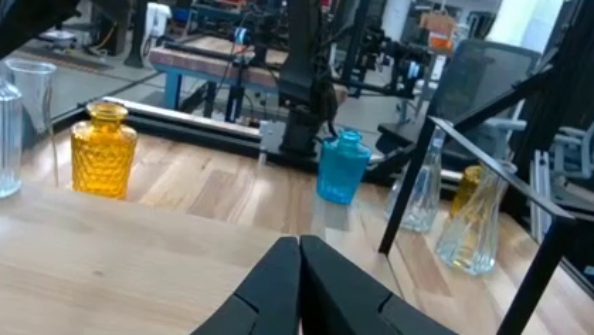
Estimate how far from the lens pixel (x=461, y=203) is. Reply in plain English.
The distance between the lens and pixel (x=461, y=203) is 66.1cm.
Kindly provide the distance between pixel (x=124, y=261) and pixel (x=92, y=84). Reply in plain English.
The distance separating pixel (x=124, y=261) and pixel (x=92, y=84) is roughly 386.0cm.
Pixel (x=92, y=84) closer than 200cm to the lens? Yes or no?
No
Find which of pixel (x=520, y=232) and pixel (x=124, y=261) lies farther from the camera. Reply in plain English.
Comparing pixel (x=124, y=261) and pixel (x=520, y=232), the more distant object is pixel (x=520, y=232).
